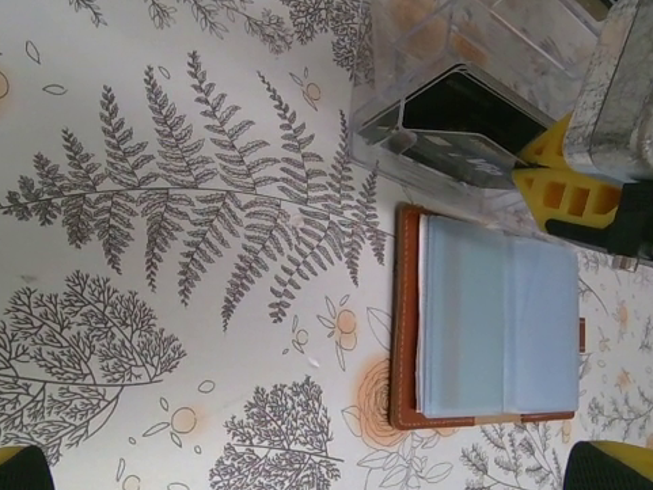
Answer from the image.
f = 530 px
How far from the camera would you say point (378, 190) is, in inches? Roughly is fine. Close to 10 inches.
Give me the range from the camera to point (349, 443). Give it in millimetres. 220 millimetres from the camera.
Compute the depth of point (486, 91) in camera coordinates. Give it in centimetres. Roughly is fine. 22 centimetres from the camera.
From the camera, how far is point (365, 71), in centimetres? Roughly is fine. Depth: 25 centimetres.
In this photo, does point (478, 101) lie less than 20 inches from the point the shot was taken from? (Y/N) Y
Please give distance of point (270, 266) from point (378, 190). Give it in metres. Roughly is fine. Roughly 0.07 metres in a straight line.
